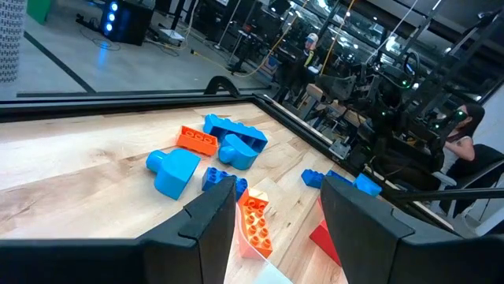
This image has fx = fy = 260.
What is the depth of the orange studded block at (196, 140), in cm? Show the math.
Physical size: about 5.6 cm
Edge pixels: (179, 135), (217, 147)
Size in the image = sqrt((217 - 179)^2 + (147 - 135)^2) = 40 px
Distance = focal length * physical size / size in the image = 260 * 5.6 / 40 = 36.4 cm
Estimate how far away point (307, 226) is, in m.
0.345
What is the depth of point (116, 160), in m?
0.283
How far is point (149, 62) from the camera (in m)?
2.479
